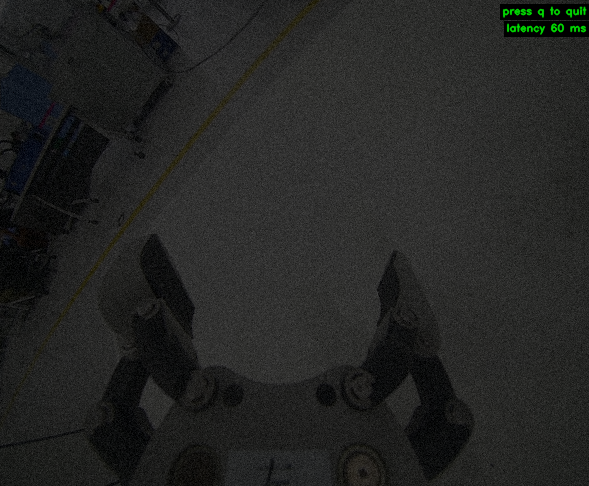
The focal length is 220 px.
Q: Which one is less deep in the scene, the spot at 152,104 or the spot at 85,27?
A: spot at 85,27
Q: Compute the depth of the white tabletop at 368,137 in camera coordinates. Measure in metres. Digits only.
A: 0.22
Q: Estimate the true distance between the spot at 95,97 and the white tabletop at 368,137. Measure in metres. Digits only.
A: 3.26
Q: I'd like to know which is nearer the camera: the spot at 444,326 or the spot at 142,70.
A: spot at 444,326
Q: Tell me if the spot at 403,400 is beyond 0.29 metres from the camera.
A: No
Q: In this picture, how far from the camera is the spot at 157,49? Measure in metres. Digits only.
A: 2.69
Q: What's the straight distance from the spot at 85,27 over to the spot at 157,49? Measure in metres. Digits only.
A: 1.08
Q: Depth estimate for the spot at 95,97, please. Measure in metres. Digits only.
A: 2.20
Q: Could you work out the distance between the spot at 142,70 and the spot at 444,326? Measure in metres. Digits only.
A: 3.28
